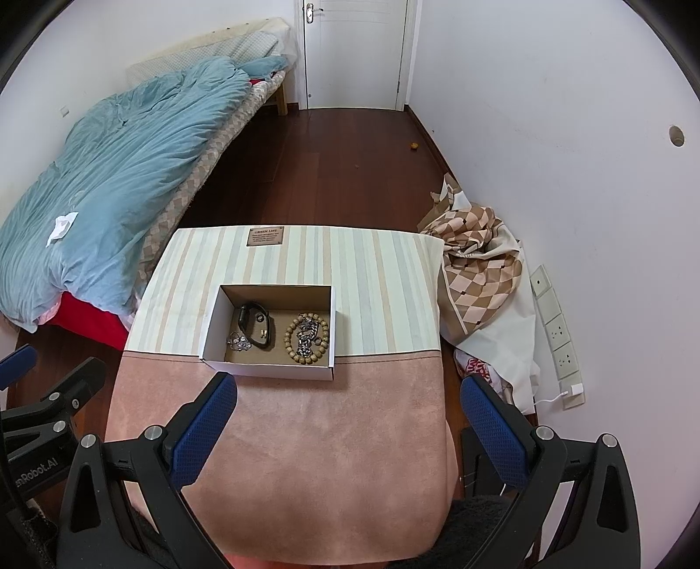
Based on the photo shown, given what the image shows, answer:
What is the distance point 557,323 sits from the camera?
24.06 inches

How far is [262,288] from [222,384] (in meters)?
0.301

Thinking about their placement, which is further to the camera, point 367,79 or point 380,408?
point 367,79

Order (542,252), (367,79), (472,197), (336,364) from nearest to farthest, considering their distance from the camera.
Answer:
1. (336,364)
2. (542,252)
3. (472,197)
4. (367,79)

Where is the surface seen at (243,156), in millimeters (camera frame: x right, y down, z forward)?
(-684, -922, 1499)

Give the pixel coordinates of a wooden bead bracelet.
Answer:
(306, 335)

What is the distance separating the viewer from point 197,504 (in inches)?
10.30

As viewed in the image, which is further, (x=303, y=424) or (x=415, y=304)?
(x=415, y=304)

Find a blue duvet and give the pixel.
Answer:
[110,175]

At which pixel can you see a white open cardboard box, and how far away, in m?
[267, 370], 0.339 m

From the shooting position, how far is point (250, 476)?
29.7cm

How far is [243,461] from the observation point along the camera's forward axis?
30.8 cm

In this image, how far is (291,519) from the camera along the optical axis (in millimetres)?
268

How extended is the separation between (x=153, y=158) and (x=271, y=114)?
1.872 metres

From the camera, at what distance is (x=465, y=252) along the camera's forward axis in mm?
808

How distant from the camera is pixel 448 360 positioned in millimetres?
845

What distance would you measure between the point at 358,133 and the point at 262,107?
986 millimetres

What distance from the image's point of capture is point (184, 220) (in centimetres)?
117.9

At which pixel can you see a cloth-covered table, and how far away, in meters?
[285, 438], 0.331 meters

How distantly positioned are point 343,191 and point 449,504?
1325 mm

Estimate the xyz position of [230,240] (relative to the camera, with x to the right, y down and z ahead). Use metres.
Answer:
(-0.243, -0.118, 0.514)
